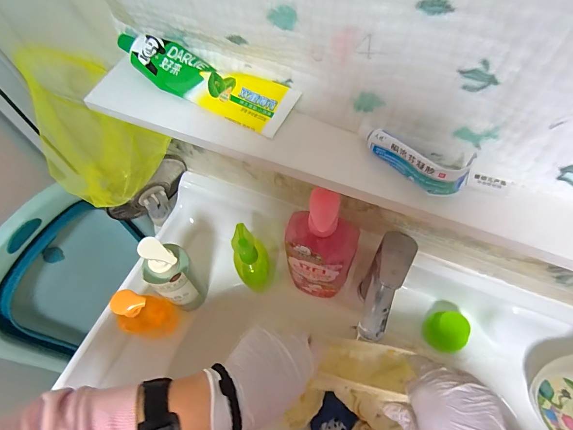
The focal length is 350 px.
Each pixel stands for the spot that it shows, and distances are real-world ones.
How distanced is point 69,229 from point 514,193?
0.913 m

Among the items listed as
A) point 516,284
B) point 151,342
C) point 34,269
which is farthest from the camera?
point 34,269

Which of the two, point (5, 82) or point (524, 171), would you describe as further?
point (5, 82)

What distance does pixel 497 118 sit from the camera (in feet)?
0.904

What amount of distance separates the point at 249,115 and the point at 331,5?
0.383 feet

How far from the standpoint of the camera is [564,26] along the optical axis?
21.5 centimetres

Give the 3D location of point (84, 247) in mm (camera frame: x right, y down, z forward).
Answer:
(-554, 90, 912)

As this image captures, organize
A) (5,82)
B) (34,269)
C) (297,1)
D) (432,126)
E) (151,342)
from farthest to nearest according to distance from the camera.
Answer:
(34,269) > (5,82) > (151,342) > (432,126) > (297,1)

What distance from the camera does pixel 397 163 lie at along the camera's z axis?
0.946 feet

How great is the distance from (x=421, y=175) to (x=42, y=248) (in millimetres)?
807

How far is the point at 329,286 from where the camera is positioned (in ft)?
1.788

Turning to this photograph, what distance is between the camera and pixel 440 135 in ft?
0.951

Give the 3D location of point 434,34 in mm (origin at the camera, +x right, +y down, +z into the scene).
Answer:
(101, -125, 248)

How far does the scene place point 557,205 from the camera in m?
0.270

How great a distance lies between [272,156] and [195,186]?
37.6cm

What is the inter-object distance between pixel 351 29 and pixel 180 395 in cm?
33.3

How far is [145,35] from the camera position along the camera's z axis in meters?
0.352

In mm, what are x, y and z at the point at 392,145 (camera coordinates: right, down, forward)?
(83, -56, 282)

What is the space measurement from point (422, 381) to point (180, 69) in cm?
41.0

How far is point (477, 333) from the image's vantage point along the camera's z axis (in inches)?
22.44

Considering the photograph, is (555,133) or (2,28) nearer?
(555,133)

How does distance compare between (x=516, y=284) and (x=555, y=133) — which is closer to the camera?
(x=555, y=133)

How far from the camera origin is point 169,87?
350mm
